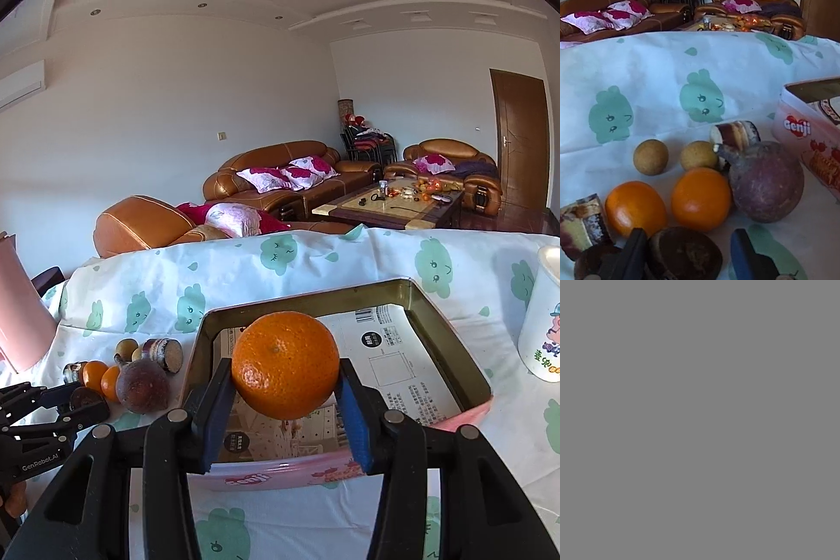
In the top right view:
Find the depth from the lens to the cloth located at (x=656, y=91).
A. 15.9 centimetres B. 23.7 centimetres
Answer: B. 23.7 centimetres
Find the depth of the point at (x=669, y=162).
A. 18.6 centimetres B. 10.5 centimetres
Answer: A. 18.6 centimetres
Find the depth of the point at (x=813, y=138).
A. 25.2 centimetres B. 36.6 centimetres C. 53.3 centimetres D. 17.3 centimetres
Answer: D. 17.3 centimetres
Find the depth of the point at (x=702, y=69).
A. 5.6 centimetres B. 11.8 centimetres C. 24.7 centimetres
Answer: C. 24.7 centimetres
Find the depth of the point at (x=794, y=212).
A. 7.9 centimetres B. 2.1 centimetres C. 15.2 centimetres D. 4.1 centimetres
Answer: C. 15.2 centimetres
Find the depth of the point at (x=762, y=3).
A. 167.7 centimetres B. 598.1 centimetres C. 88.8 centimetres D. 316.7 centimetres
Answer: D. 316.7 centimetres
